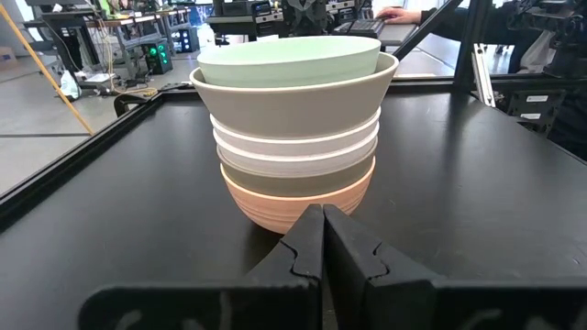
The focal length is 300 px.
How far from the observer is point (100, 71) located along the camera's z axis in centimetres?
458.6

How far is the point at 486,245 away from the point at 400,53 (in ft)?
1.820

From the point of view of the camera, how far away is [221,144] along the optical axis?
0.757 feet

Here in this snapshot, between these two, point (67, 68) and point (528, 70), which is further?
point (67, 68)

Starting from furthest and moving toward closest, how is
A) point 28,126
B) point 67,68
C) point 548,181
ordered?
point 67,68 → point 28,126 → point 548,181

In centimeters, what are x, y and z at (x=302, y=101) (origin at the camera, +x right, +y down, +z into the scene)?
(0.4, -4.0, 18.0)

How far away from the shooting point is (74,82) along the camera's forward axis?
13.766 ft

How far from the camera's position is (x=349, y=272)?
0.071 m

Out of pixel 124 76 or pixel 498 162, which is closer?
pixel 498 162

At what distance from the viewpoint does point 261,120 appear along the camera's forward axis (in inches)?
7.58

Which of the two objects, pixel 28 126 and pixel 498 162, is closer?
pixel 498 162

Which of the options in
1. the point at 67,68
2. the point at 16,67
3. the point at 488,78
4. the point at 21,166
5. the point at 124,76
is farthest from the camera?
the point at 16,67

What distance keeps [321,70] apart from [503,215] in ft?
0.893

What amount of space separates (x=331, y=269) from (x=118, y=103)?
0.736m

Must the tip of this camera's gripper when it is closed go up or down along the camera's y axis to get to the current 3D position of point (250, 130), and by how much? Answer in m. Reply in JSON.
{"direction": "up", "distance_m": 0.045}

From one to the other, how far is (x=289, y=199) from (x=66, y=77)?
5.268 metres

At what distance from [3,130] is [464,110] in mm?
4467

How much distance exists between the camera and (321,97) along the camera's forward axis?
180mm

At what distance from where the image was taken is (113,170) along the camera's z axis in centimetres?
45.1

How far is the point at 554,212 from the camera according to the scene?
0.320 m

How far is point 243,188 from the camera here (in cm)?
23.7

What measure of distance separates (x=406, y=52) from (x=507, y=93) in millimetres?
272

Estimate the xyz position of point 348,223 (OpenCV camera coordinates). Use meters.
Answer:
(0.016, 0.016, 0.088)

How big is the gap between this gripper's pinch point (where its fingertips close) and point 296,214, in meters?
0.119

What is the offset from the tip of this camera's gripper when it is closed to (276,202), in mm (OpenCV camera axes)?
(-24, 7, 113)

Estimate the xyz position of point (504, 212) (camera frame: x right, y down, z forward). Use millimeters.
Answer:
(231, 49, 324)

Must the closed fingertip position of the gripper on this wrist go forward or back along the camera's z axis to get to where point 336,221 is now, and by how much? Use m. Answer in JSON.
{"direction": "back", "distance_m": 0.021}
